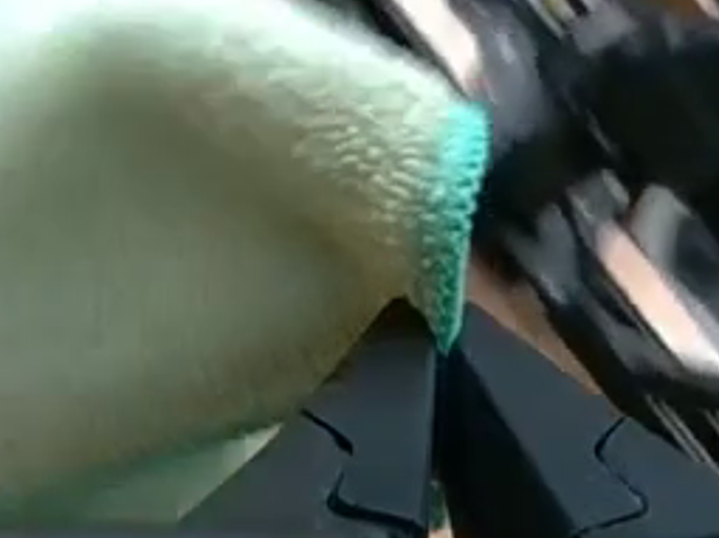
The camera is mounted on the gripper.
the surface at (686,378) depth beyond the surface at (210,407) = 17.0 in
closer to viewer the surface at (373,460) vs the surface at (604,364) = the surface at (373,460)
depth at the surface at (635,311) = 21.9 in
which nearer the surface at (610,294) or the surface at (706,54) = the surface at (706,54)
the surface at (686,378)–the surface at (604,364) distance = 1.9 in
